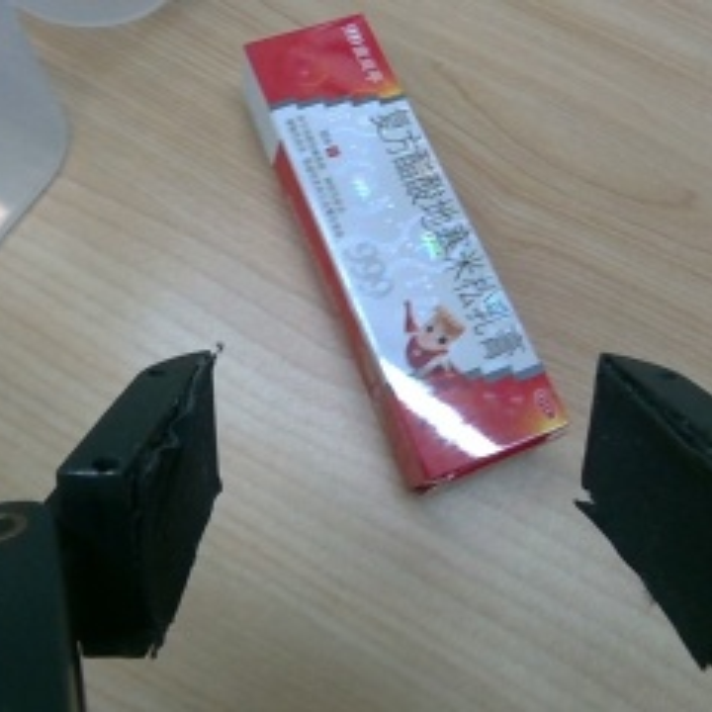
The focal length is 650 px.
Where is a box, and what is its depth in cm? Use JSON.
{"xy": [464, 393], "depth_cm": 16.2}
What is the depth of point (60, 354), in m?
0.18
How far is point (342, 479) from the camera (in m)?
0.18
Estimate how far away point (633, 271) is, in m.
0.20
